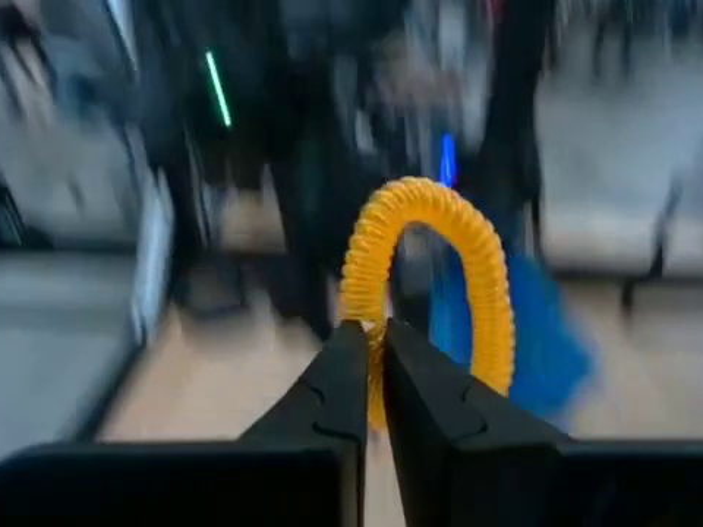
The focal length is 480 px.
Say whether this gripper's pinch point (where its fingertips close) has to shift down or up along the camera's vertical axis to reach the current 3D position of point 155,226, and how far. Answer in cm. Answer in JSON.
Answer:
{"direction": "up", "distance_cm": 5.7}

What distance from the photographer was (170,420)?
1.252 feet

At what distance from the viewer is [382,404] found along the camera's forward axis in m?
0.10

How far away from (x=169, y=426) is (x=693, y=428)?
43.3 cm

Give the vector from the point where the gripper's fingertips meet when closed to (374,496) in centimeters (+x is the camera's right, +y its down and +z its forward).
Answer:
(1.0, 14.6, 22.6)

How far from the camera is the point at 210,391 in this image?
0.41 metres

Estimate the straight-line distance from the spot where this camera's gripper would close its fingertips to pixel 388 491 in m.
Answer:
0.27

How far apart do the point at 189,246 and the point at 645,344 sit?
501 mm

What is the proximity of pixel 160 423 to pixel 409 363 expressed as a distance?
0.36 metres

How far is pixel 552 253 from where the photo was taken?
2.087 ft

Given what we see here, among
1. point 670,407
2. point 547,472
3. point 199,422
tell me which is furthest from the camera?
point 670,407

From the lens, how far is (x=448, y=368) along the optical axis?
0.266 ft

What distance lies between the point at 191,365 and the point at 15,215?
32.4cm

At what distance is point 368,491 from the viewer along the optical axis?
33.9 cm

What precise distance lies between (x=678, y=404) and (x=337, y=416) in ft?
1.57

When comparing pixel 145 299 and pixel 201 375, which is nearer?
pixel 201 375

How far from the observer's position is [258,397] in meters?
0.41

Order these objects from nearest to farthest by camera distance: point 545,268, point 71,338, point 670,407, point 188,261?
point 670,407
point 71,338
point 188,261
point 545,268

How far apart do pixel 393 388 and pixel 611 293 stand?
0.58m

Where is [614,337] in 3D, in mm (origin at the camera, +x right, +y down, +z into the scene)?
(276, 78, 511)

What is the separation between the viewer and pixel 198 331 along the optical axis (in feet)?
1.58

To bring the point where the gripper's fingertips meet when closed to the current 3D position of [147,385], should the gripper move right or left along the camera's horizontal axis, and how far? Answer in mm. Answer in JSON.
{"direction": "left", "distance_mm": 187}

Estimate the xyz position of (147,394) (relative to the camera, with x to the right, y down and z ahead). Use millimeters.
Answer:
(-177, 114, 405)

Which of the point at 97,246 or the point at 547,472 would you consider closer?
the point at 547,472

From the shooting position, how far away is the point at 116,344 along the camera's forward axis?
1.493 ft

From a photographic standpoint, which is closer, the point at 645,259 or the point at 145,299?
the point at 145,299

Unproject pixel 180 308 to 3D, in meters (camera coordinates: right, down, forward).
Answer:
(-0.187, 0.049, 0.513)
